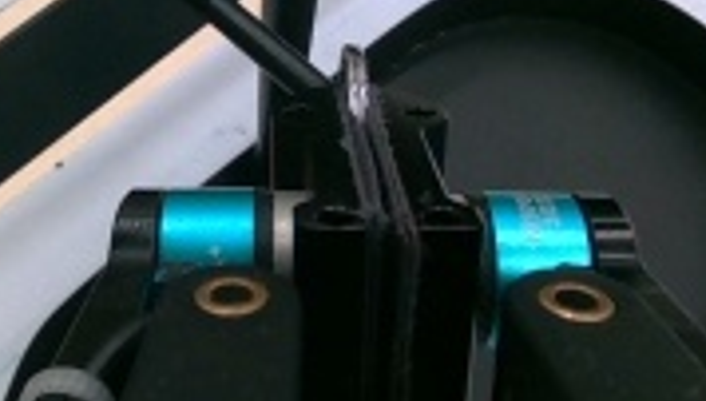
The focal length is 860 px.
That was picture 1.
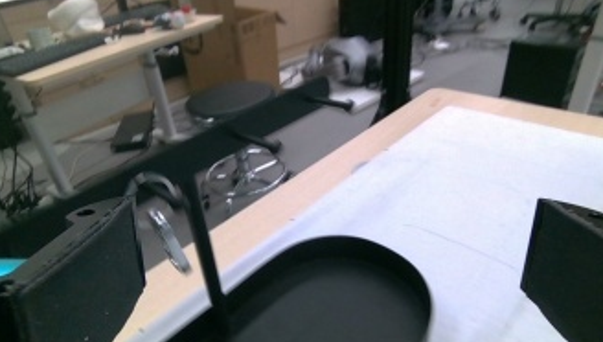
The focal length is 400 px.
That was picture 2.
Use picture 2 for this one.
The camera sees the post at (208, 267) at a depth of 28 centimeters.
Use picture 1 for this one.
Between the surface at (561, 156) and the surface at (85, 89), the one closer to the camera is the surface at (85, 89).
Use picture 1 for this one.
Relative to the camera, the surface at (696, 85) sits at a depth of 33 centimeters.
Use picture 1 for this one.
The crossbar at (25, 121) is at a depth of 12 centimeters.
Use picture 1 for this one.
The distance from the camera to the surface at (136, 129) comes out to 31 centimeters.
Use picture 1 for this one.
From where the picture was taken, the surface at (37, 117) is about 12 centimeters away.
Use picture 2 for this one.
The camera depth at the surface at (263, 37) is 219 centimeters.
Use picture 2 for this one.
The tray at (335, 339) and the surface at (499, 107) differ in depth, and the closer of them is the tray at (335, 339).
